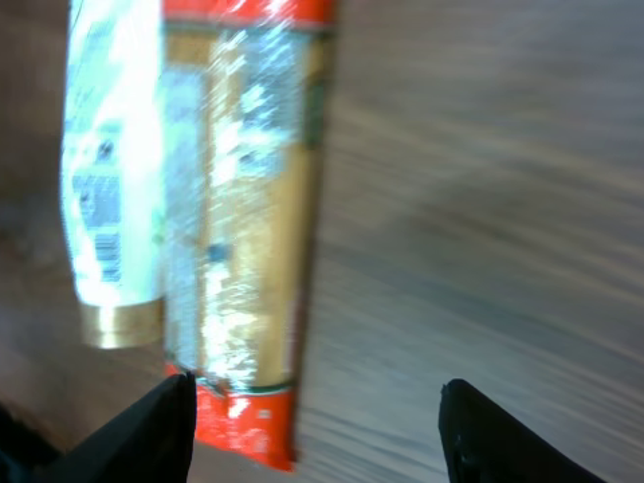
Please say if the barcode at pixel (106, 242) is on the left or right of the tool.
Answer: Left.
How far must I translate sideways so my jaws align with the long spaghetti packet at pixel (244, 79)?
Answer: 3.3 cm to the left.
Along the gripper frame's vertical axis, how far is the long spaghetti packet from where the gripper points?
Answer: 5.6 cm up.
how far forward must the claw go to be level with the long spaghetti packet
Answer: 12.8 cm.
depth from camera for the barcode at pixel (106, 242)
Answer: 23.0 cm.
